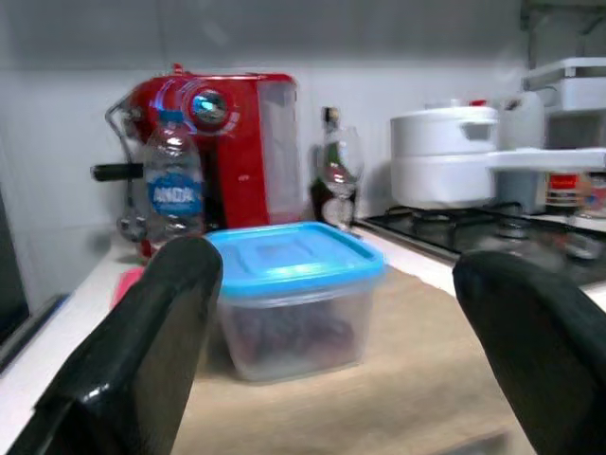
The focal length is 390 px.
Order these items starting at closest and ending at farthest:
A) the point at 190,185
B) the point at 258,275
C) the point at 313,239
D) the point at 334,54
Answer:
1. the point at 258,275
2. the point at 313,239
3. the point at 190,185
4. the point at 334,54

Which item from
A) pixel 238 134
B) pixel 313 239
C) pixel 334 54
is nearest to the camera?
pixel 313 239

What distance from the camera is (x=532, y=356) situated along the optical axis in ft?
0.24

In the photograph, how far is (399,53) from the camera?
2.804 ft

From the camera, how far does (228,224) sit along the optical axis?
577 millimetres

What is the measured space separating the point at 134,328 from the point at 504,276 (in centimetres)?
7.2

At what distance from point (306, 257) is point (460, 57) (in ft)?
2.71

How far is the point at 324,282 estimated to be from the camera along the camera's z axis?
0.25 meters

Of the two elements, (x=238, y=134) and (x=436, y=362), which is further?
(x=238, y=134)

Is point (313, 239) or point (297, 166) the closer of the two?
point (313, 239)

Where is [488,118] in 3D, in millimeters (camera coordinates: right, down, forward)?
(308, -183, 648)

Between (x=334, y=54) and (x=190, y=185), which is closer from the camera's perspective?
(x=190, y=185)

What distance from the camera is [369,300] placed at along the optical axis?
0.27 metres

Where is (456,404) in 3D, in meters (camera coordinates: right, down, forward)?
(0.114, 0.131, 0.289)

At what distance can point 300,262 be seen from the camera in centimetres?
27.5

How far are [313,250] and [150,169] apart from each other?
23.1 centimetres

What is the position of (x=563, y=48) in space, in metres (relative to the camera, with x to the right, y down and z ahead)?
(0.664, -0.459, 0.990)

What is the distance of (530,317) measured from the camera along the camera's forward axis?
0.07 metres

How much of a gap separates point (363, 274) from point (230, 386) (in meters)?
0.12

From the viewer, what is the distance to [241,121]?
55.2 centimetres

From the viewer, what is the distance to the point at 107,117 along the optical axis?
614 mm

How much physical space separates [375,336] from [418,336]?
0.113 ft

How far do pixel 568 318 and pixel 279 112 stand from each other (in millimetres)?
560
